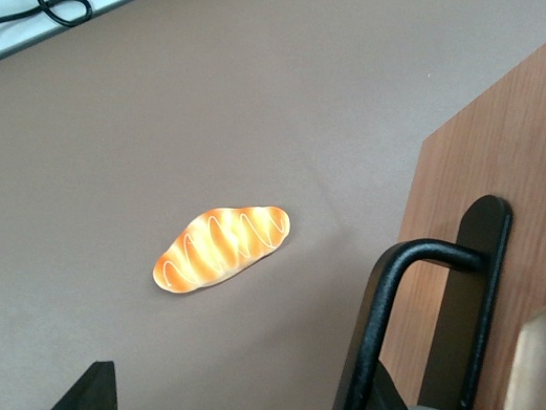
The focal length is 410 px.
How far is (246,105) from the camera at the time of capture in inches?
16.90

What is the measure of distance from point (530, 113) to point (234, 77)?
32.6 cm

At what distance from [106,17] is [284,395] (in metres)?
0.44

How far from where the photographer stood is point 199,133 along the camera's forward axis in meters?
0.42

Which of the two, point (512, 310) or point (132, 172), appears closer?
point (512, 310)

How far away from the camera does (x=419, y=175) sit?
24.6cm

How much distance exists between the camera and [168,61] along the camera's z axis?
0.44 metres

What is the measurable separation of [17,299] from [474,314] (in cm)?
39.7

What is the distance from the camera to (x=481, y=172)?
7.04 inches

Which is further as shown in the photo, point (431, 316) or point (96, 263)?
point (96, 263)

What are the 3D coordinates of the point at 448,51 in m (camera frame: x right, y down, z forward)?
(0.191, -0.167, 0.451)

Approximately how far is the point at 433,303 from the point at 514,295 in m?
0.04

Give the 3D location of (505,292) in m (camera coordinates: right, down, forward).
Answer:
(0.079, 0.030, 0.138)

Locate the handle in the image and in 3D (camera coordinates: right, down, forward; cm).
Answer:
(417, 317), at (6.4, 5.0, 18.0)

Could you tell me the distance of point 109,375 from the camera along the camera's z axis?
0.14 m

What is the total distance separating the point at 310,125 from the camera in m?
0.43

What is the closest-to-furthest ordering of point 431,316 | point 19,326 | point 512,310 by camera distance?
point 512,310 < point 431,316 < point 19,326

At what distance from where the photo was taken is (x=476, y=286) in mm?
147
